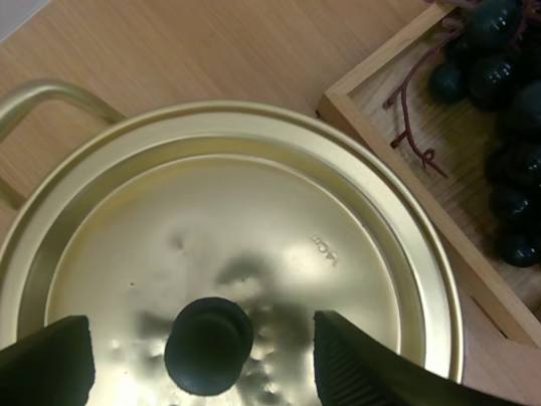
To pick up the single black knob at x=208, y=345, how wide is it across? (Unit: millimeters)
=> 24 mm.
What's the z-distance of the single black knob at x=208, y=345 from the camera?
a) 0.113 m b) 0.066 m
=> a
